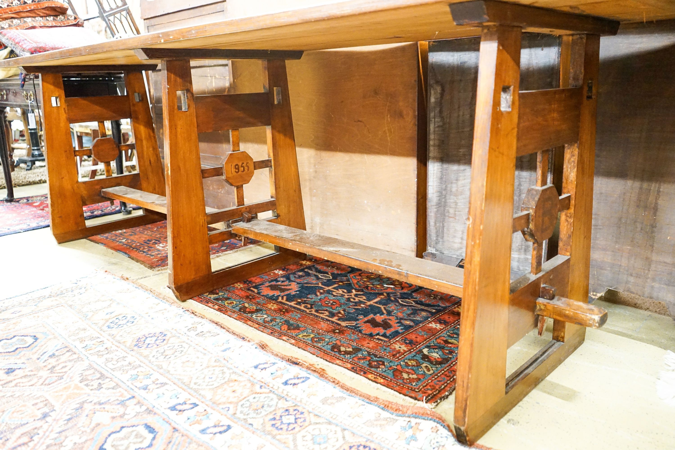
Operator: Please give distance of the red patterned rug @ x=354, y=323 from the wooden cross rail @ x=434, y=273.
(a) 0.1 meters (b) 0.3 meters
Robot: (b)
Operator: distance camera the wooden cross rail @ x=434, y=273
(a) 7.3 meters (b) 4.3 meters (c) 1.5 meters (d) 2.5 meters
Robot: (c)
